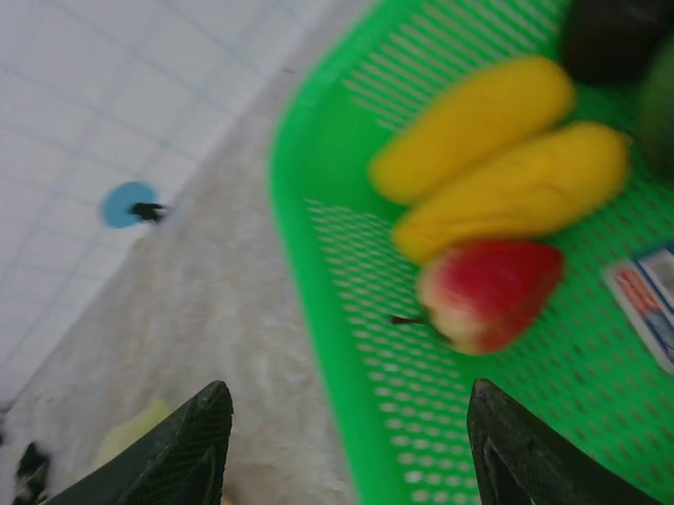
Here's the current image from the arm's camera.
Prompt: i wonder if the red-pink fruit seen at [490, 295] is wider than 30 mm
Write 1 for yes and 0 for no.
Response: 1

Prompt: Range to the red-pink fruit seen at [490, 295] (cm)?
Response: About 19.0 cm.

